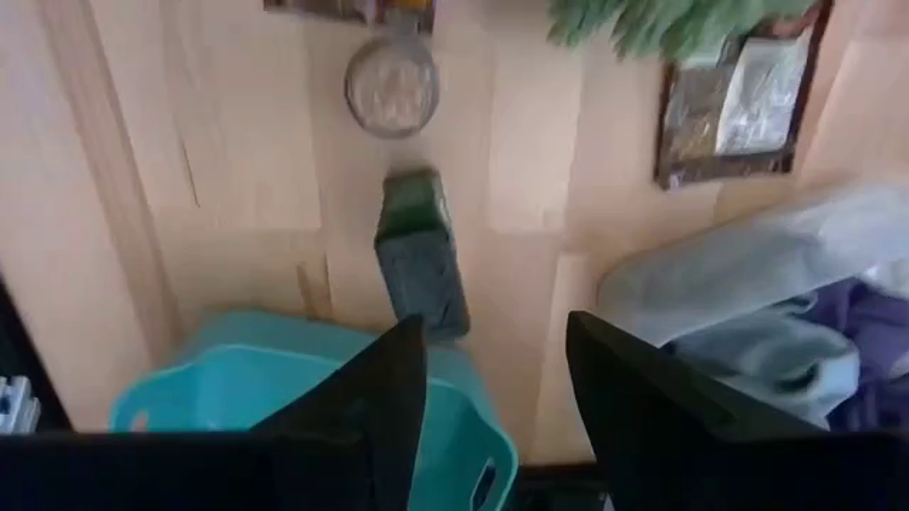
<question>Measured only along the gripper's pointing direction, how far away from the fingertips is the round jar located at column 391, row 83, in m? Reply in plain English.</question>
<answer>Ignoring sideways offset, the round jar located at column 391, row 83 is ahead of the fingertips along the gripper's pointing direction by 0.095 metres.</answer>
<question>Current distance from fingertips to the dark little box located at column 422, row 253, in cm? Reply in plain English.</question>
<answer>Measured at the fingertips, my distance to the dark little box located at column 422, row 253 is 8.4 centimetres.</answer>
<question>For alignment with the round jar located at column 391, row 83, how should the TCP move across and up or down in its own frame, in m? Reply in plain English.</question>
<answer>To line the gripper up with the round jar located at column 391, row 83 in its own frame, it should move 0.034 metres left and 0.055 metres up.</answer>
